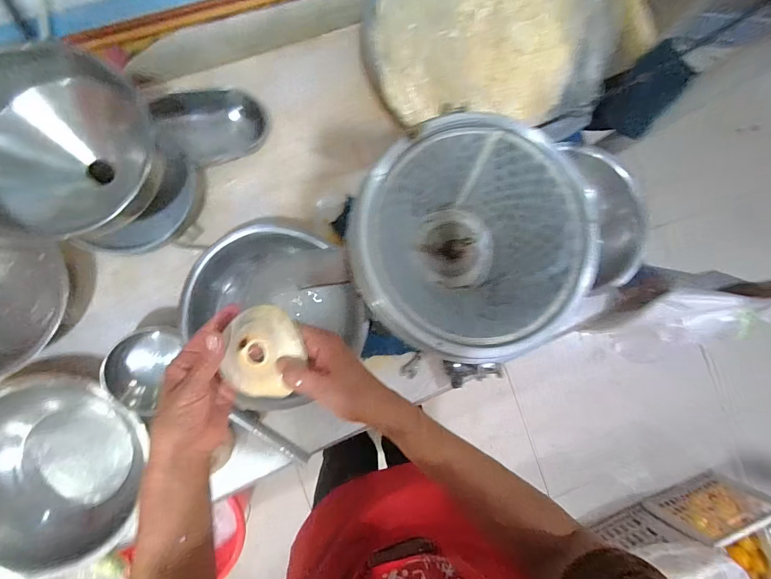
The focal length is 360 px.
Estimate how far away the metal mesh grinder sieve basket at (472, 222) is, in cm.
38.8
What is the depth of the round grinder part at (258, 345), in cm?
36.0
